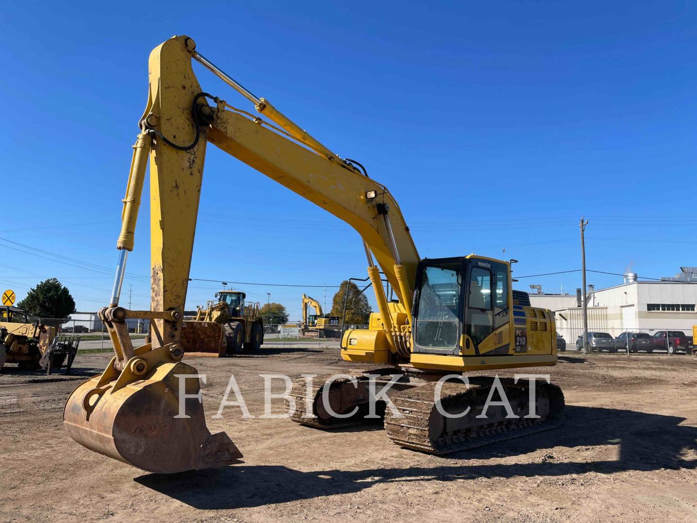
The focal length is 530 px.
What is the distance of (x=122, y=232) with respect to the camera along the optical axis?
5488 millimetres

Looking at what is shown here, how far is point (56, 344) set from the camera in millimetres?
16484

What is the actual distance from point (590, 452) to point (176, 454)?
6.04 m

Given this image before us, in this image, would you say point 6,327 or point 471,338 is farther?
point 6,327

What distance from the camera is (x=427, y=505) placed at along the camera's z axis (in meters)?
5.45

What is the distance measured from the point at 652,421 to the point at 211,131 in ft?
33.0

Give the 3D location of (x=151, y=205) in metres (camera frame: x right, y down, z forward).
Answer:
(-2.18, -0.62, 5.88)

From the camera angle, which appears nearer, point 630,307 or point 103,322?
point 103,322

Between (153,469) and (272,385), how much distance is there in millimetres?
10130

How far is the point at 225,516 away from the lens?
4957 millimetres

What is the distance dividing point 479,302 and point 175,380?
16.3 feet

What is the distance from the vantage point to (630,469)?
701 centimetres

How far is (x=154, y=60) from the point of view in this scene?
599 cm

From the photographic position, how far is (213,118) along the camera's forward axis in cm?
636

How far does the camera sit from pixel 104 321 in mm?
5336

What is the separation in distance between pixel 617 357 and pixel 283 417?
78.8 ft

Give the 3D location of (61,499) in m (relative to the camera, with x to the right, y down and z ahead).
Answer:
(-2.91, 2.41, 5.38)

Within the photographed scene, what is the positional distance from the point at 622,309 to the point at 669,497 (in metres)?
51.5

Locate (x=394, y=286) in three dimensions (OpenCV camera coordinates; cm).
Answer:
(80, 43, 915)

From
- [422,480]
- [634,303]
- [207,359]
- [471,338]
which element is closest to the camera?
[422,480]

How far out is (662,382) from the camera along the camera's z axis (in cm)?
1775

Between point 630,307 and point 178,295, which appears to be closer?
point 178,295

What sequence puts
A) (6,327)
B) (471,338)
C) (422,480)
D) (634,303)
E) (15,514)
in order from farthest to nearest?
(634,303)
(6,327)
(471,338)
(422,480)
(15,514)
